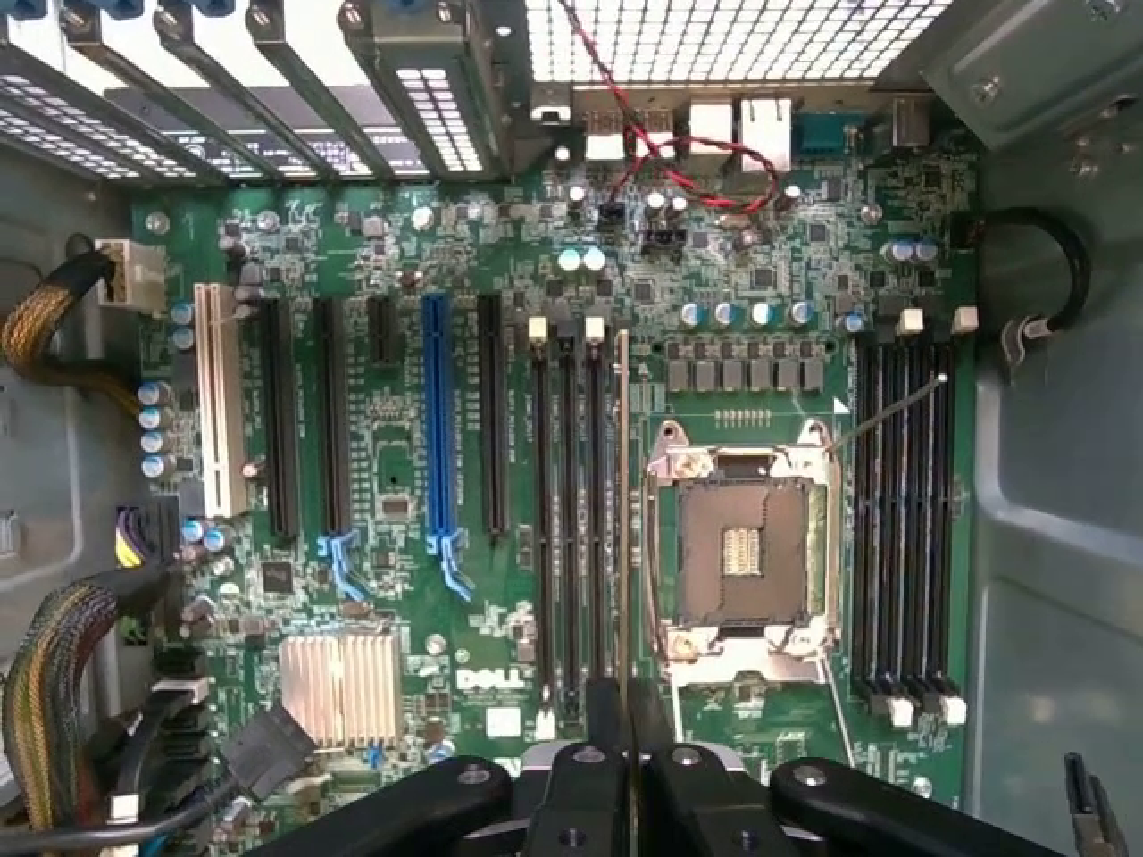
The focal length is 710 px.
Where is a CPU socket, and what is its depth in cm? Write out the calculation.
Pixel: (740, 554)
Edge pixels: (740, 674), (743, 448)
Size in the image = √((743 - 740)² + (674 - 448)²) = 226 px
Real size ≈ 8.7 cm
Distance from the camera = focal length × real size / size in the image = 710 × 8.7 / 226 = 27.3 cm
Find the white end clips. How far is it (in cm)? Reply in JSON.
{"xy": [538, 329], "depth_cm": 25.2}
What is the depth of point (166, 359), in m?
0.269
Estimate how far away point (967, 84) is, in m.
0.203
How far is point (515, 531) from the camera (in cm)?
27.6
